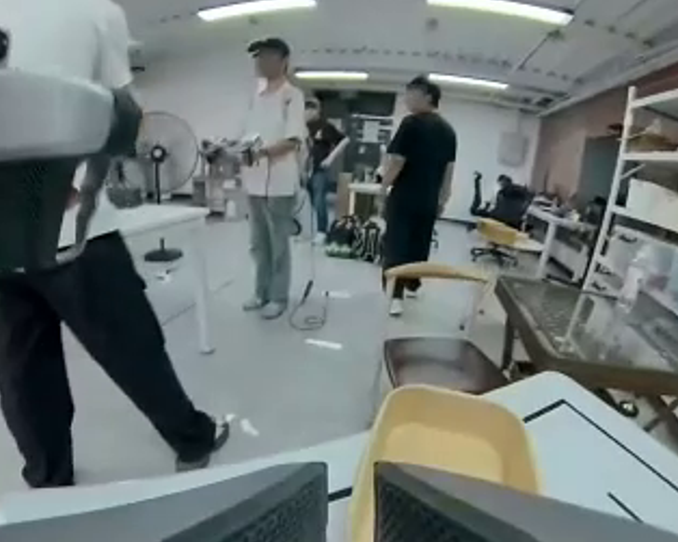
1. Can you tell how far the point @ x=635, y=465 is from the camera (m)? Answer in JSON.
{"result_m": 0.23}
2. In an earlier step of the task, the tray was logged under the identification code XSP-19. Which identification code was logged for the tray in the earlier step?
The tray was logged under the identification code XSP-19.
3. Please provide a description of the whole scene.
A yellow tray rests on a white surface with black lines in front of two dark gripper jaws. Beyond it are a chair, a dark table, white shelving and several people standing on a pale floor. A large standing fan is on the left, and bright ceiling lights illuminate the room.
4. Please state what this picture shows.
The picture shows an indoor workspace, seen from a gripper-mounted camera, with several people standing among tables, chairs and equipment.
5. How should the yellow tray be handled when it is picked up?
Grip it by the rim.
